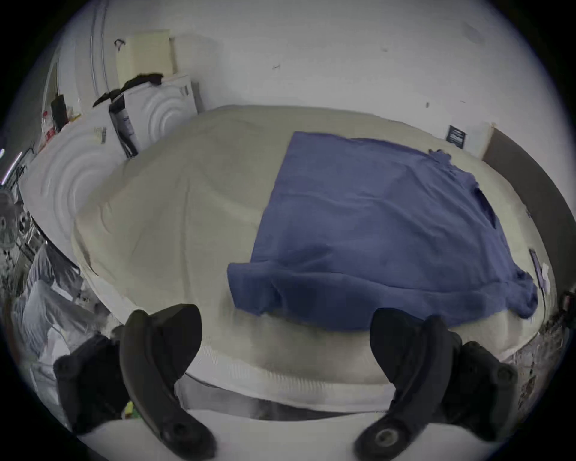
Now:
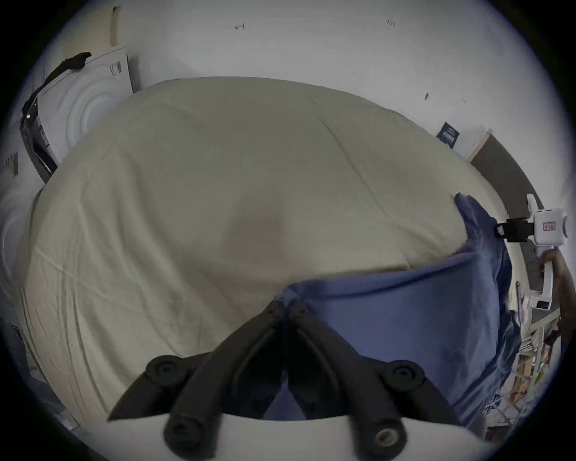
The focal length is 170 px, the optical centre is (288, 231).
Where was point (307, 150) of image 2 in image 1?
[321, 136]
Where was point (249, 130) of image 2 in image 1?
[292, 129]
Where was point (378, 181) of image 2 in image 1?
[360, 146]
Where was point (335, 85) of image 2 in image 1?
[353, 107]
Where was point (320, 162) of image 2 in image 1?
[327, 139]
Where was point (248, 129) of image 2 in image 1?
[292, 129]
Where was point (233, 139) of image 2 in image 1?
[284, 132]
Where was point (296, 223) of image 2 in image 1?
[312, 153]
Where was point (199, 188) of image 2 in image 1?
[270, 145]
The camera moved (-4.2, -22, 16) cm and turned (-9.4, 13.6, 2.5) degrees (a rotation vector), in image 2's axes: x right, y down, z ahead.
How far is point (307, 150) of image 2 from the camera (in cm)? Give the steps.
Match in image 1: (321, 136)
Lens distortion: too large to triangulate
Depth by eye ≈ 22.3 cm
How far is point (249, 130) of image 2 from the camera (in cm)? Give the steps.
Match in image 1: (292, 129)
Lens distortion: too large to triangulate
Depth by eye ≈ 23.2 cm
